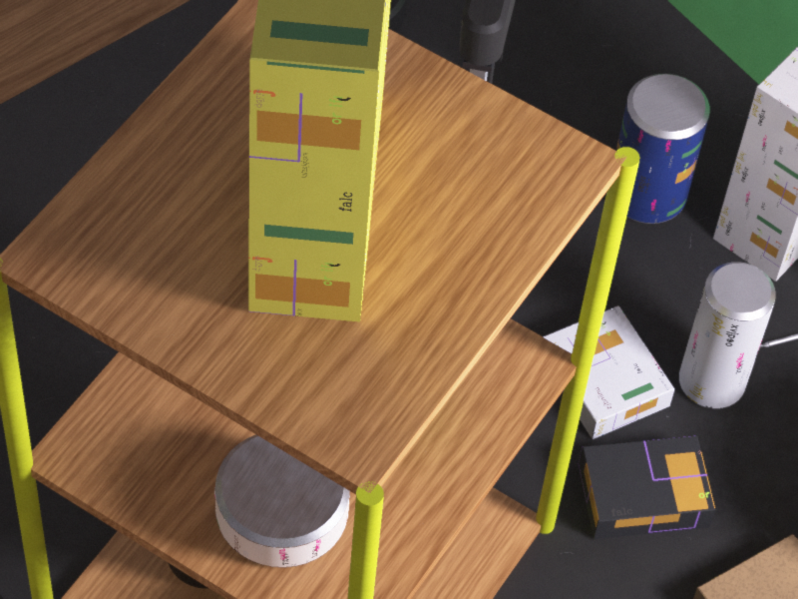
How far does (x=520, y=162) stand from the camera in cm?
138.7

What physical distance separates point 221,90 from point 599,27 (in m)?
0.718

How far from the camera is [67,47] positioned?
292.0 cm

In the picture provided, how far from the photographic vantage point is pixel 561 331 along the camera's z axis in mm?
1842

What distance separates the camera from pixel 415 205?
136.5 centimetres

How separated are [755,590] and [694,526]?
7.9 cm

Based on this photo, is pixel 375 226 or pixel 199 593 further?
pixel 199 593

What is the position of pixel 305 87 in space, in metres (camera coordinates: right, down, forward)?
(-0.046, -0.104, 1.148)

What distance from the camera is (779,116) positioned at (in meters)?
1.773

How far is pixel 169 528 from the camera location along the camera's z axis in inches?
58.71

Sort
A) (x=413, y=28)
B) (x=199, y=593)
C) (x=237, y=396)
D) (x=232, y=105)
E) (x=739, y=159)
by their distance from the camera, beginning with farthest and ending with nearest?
(x=413, y=28) > (x=739, y=159) > (x=199, y=593) > (x=232, y=105) > (x=237, y=396)

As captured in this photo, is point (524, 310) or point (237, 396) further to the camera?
point (524, 310)

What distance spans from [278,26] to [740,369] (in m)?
0.748

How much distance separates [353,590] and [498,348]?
0.291 m

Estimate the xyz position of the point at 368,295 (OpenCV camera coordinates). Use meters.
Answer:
(-0.017, -0.003, 1.328)

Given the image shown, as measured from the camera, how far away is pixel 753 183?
72.76 inches

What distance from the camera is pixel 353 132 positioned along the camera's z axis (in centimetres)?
117.4
